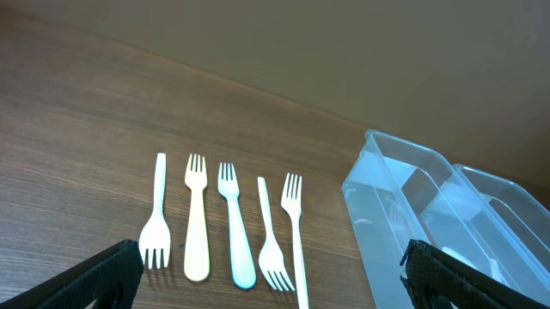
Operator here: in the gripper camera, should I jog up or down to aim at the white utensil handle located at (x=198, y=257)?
down

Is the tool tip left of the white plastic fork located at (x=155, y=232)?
no

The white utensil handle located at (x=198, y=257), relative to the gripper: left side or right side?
left

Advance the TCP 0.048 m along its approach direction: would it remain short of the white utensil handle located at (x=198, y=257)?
yes

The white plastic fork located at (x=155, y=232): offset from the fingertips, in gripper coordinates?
left: 0.111 m / down: 0.106 m / forward: 0.130 m

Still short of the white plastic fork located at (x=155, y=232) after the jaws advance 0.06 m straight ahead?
yes

